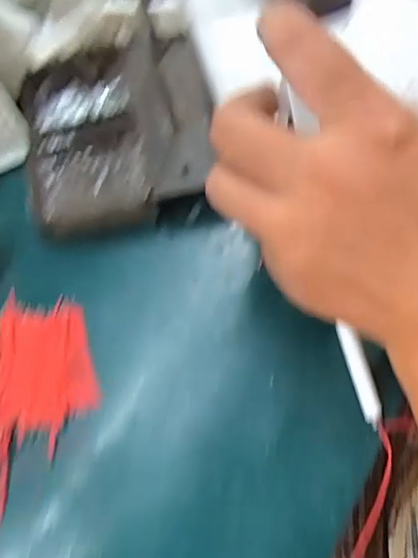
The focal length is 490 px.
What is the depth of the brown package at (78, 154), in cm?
27.0
